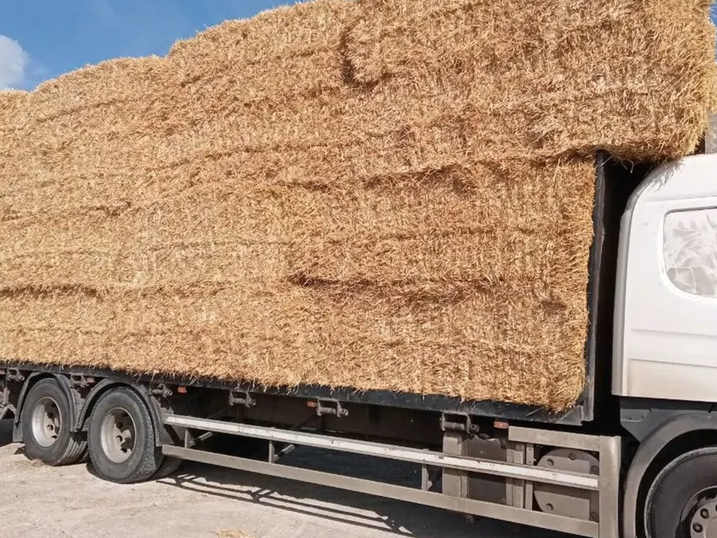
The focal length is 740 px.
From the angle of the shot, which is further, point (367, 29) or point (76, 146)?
point (76, 146)

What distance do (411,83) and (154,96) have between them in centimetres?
340

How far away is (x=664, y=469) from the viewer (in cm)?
527

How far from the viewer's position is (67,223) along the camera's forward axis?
890 centimetres

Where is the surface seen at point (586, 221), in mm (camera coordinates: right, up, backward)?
(1635, 341, -5455)

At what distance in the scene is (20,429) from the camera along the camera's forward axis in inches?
378

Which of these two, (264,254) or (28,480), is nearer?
(264,254)

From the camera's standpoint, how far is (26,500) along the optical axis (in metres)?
7.55

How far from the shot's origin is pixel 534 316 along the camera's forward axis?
5606mm

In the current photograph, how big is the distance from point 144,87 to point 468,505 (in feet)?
19.1

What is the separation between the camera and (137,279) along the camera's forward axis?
8.02 metres

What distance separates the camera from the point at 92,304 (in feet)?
27.8

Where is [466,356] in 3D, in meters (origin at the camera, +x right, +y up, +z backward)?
(0.84, -0.69, -5.85)

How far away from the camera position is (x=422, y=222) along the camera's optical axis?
6.22 m

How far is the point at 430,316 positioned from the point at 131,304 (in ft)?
12.0

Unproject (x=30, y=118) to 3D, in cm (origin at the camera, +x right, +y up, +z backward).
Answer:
(-439, 201, -968)

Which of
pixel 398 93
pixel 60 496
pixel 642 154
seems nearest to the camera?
pixel 642 154

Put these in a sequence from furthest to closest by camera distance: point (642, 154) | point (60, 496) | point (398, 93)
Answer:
point (60, 496)
point (398, 93)
point (642, 154)

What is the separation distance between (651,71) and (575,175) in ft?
2.84

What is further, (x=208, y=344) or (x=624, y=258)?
(x=208, y=344)

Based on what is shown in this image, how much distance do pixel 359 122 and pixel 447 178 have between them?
1.08 meters

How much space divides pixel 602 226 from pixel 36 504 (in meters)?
6.07

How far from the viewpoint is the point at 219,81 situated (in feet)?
25.7
